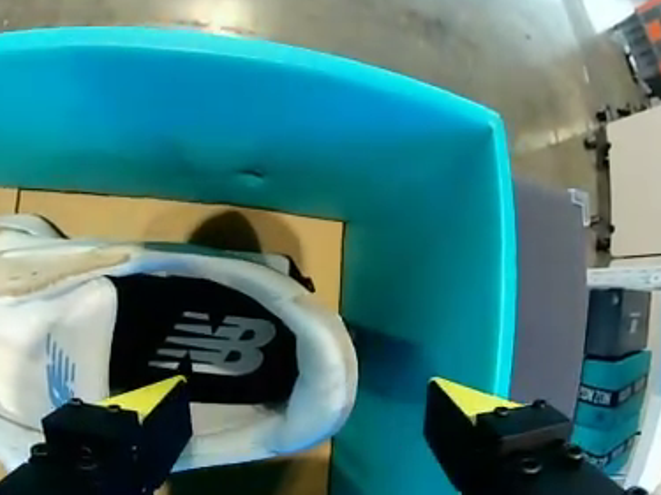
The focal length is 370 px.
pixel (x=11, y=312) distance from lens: 3.6 in.
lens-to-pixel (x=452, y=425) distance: 3.5 in.
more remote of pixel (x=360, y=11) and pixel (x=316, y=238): Pixel (x=360, y=11).
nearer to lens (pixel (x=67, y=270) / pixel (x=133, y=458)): Pixel (x=133, y=458).
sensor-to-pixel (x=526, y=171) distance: 57.8 in.
